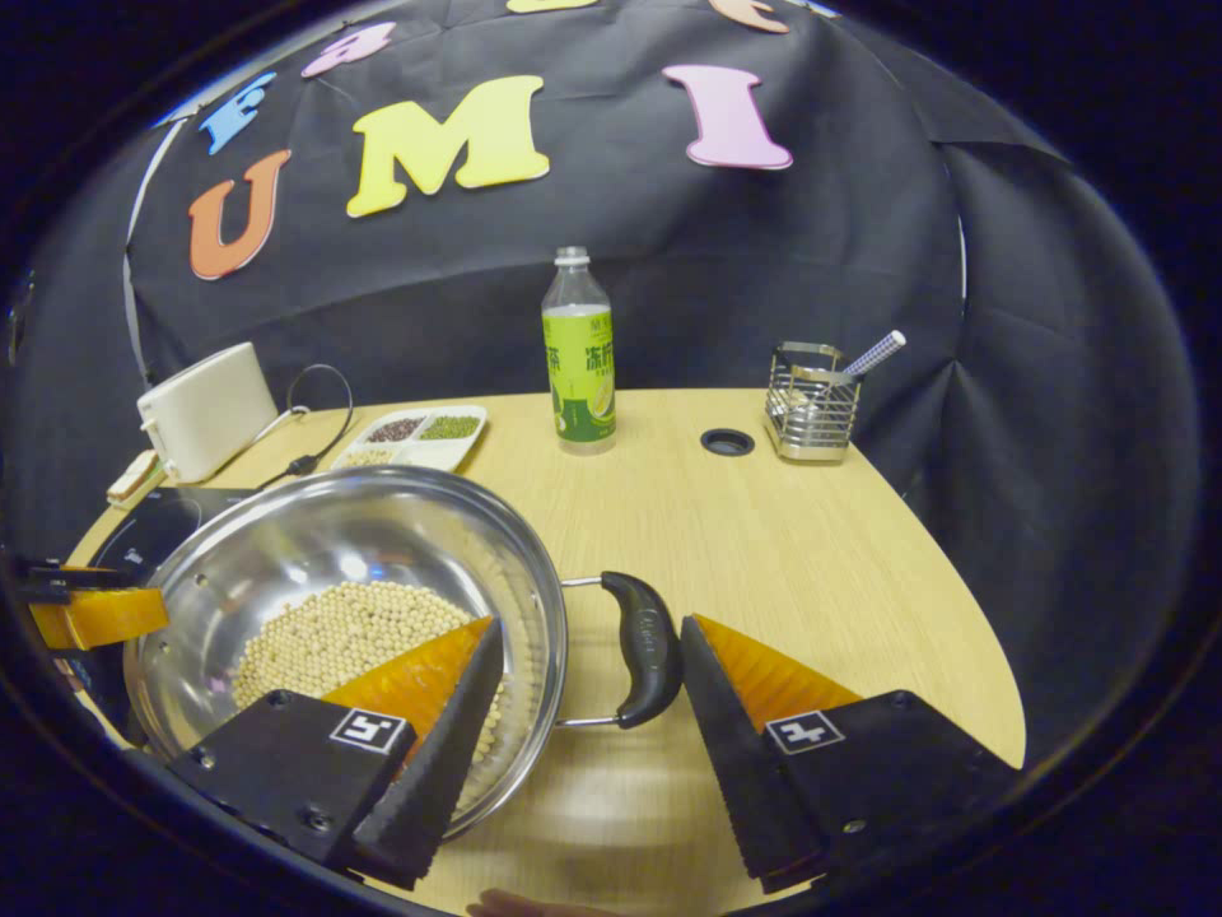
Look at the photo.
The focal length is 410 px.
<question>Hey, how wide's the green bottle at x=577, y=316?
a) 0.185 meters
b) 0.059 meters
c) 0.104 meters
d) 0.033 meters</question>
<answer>b) 0.059 meters</answer>
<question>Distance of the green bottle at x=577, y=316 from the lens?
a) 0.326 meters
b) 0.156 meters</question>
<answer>a) 0.326 meters</answer>
